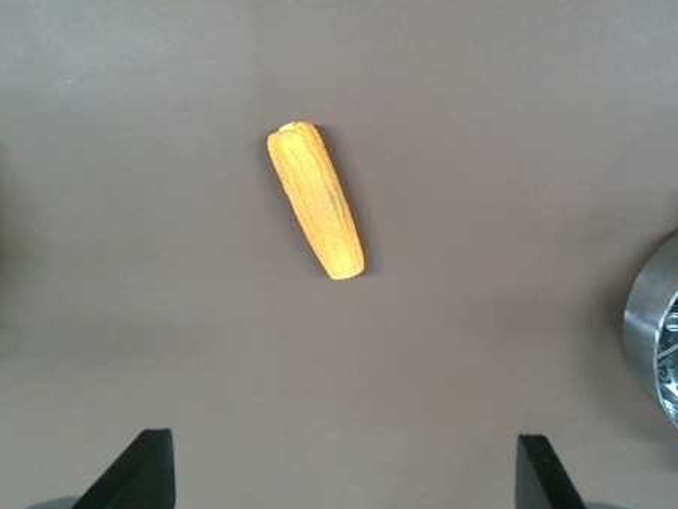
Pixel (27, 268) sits 62.8 cm from the camera.
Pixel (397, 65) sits 54.1 cm from the camera.
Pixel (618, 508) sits 62.2 cm from the camera.
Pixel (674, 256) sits 52.5 cm from the camera.
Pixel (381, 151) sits 56.3 cm from the camera.
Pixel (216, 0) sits 54.1 cm from the camera.
